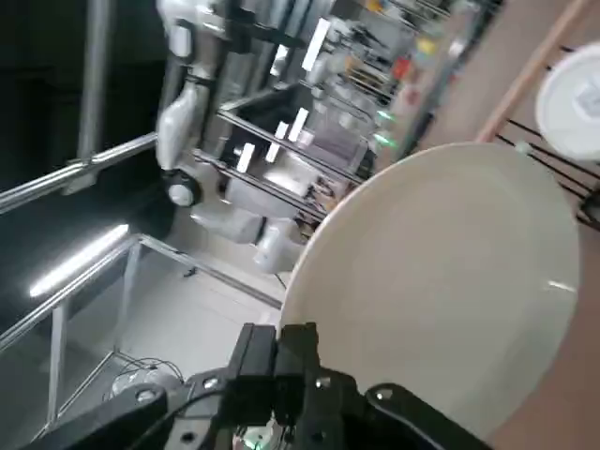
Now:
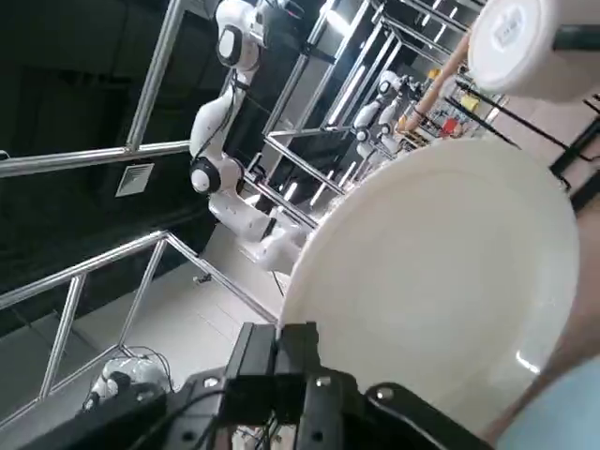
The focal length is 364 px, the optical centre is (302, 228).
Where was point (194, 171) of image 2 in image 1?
[172, 185]
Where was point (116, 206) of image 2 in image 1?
[69, 206]
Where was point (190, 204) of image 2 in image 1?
[146, 188]
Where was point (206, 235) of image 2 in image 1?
[169, 210]
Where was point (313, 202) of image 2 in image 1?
[271, 160]
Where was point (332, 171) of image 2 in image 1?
[285, 124]
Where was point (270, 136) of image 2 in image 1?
[226, 111]
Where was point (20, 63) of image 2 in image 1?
out of view
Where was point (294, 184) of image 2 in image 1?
[251, 146]
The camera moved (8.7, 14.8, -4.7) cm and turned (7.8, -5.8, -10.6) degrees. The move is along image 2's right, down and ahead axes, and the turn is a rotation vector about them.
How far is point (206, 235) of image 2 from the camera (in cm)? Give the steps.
In image 1: (169, 210)
Lens distortion: small
Without the rotation = (169, 210) rotated by (-7.8, 5.8, 10.6) degrees = (210, 239)
Parallax in x = 210 - 206 = 4 px, too small to triangulate
Depth by eye ≈ 668.4 cm
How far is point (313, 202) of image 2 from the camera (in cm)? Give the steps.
In image 1: (271, 160)
Lens distortion: small
Without the rotation = (271, 160) rotated by (-7.8, 5.8, 10.6) degrees = (316, 209)
Parallax in y = 209 - 202 = 7 px, too small to triangulate
Depth by eye ≈ 773.2 cm
